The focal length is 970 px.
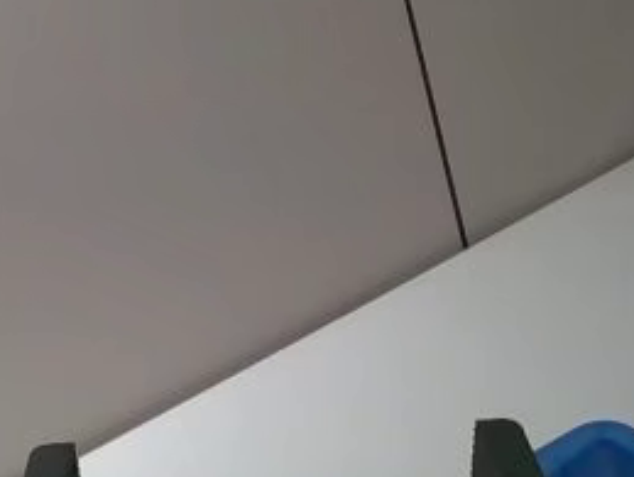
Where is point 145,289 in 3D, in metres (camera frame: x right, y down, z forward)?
(-0.100, 0.029, 0.560)

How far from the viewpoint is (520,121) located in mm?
678

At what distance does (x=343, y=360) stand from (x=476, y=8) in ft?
0.81

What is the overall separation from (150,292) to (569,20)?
347 millimetres

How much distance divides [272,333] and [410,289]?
0.304 ft

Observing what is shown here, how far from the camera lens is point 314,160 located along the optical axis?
59.9 centimetres

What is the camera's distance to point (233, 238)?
0.58m

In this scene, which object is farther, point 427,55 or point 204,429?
point 427,55

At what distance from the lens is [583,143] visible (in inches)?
28.06

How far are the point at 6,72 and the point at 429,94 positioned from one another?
27.7 centimetres

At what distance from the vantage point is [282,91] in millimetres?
576

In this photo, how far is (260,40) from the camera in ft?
1.83

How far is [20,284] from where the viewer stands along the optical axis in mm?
520

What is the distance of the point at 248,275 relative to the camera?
1.949 feet

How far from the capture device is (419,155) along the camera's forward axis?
25.19 inches

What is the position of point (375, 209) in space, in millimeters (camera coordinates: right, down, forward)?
(37, -20, 632)

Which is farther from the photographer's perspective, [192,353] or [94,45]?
[192,353]

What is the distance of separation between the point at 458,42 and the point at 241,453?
0.978 ft

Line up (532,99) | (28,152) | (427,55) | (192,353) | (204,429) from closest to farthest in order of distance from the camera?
(28,152) → (204,429) → (192,353) → (427,55) → (532,99)

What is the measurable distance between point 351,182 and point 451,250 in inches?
3.89

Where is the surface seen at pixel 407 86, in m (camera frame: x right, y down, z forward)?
(0.057, -0.098, 0.622)

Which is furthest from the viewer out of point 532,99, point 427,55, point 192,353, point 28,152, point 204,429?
point 532,99

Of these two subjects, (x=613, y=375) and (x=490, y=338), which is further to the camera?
(x=490, y=338)
